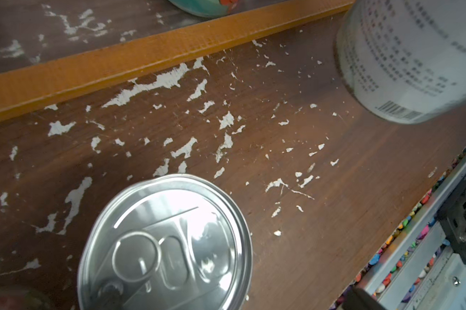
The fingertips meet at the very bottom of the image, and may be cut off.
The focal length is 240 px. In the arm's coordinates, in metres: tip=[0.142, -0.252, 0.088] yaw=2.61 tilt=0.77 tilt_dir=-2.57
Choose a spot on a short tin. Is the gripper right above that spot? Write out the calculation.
Short tin: pixel (166, 269)
Going straight down, the gripper lands at: (216, 290)
Offset right in the image ≈ -0.022 m
Offset up in the image ≈ 0.010 m
Image right, in the arm's axes = (cos(yaw), sin(yaw)) = (cos(2.61), sin(2.61)) = (-0.862, 0.507)
Image up, in the arm's axes = (-sin(yaw), cos(yaw)) = (-0.507, -0.862)
Move = offset right * image right + offset up * image up = -0.022 * (-0.862, 0.507) + 0.010 * (-0.507, -0.862) = (0.014, -0.020) m
Goal = tip + move = (0.142, -0.252) + (0.014, -0.020) = (0.156, -0.272) m
Distance to move = sqrt(0.014^2 + (-0.020)^2) = 0.024 m
Lined up (within 0.02 m)? 0.024 >= 0.02, so no
